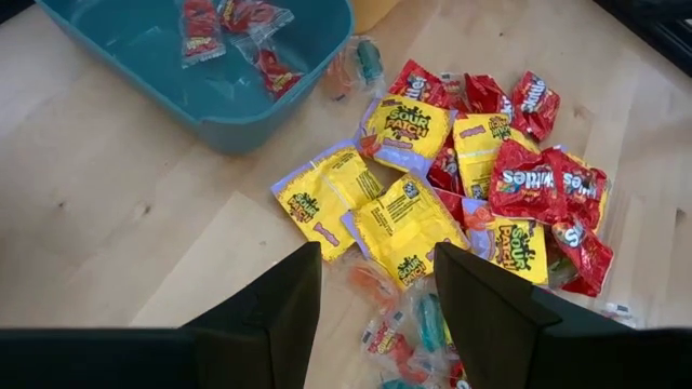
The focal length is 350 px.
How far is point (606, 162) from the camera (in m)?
0.409
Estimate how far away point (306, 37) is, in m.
0.293
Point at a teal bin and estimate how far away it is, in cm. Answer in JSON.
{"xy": [212, 93], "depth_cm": 28.1}
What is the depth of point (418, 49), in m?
0.373
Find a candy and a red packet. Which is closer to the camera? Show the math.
Candy: at (332, 185), depth ≈ 27.7 cm
Red packet: at (534, 98), depth ≈ 37.3 cm
Compare the depths: 27.7 < 37.3
Closer: candy
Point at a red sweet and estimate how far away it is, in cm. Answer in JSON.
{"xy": [443, 173], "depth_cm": 30.1}
